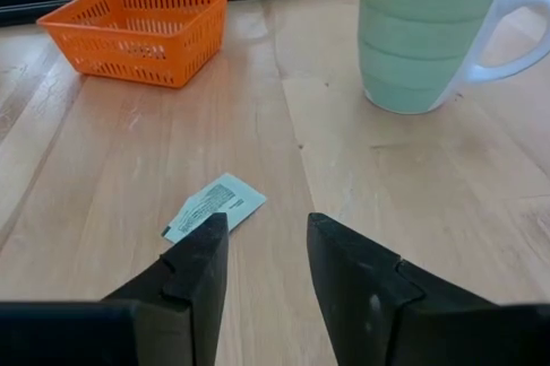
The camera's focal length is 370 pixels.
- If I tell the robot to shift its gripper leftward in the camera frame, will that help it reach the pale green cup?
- no
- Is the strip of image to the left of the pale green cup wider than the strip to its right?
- yes
